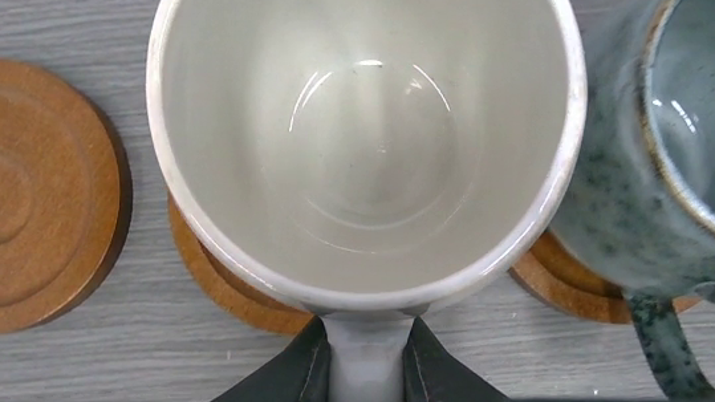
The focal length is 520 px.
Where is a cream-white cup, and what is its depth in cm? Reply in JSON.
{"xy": [365, 101], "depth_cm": 15.9}
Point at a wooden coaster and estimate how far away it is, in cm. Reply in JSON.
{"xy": [44, 179], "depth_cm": 20.5}
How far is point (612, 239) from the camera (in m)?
0.145
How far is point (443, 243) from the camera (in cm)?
13.7
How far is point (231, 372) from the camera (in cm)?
21.1
